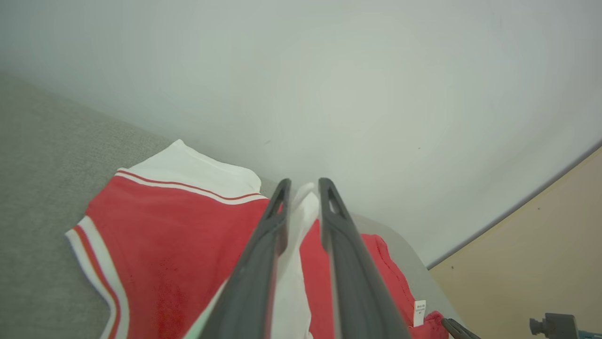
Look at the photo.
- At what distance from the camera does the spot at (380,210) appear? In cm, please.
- Roughly 73.5cm from the viewpoint.
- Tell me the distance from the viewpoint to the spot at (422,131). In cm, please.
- Close to 58.5cm.
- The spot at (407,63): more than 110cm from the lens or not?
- Nope.
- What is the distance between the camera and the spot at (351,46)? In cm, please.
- 41.7cm.
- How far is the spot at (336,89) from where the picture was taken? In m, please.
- Around 0.460m.
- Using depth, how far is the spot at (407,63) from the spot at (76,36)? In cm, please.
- 56.3cm
